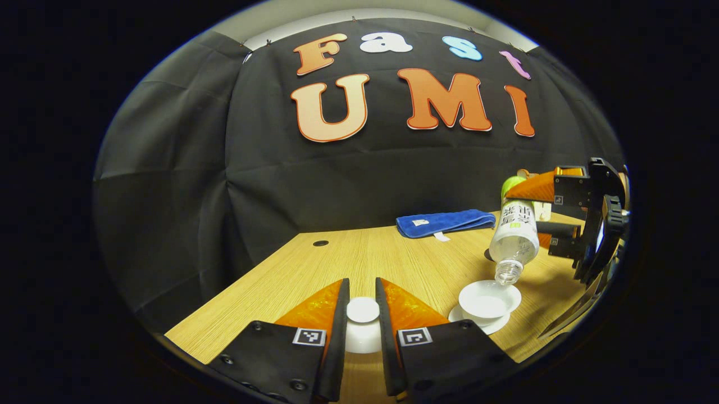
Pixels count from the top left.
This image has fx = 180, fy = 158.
Q1. Give me the depth of the white teacup lid seen at <362, 309>. [millimetres] Digits only.
A1. 98

Q2. Determine whether pixel <324, 278> or pixel <456, 249> is closer to the camera.
A2. pixel <324, 278>

Q3. Would pixel <298, 273> be farther from the viewpoint than pixel <246, 101>?
A3. No.

